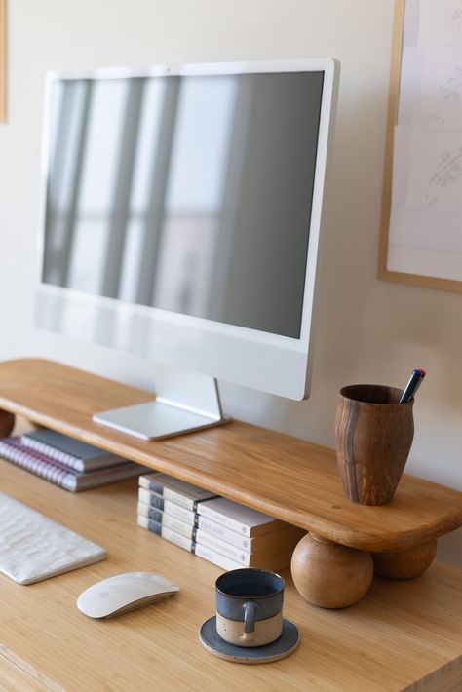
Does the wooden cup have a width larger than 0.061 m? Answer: Yep
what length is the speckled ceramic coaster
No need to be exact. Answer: 0.1 m
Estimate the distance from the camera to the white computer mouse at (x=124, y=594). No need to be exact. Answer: 1.5 m
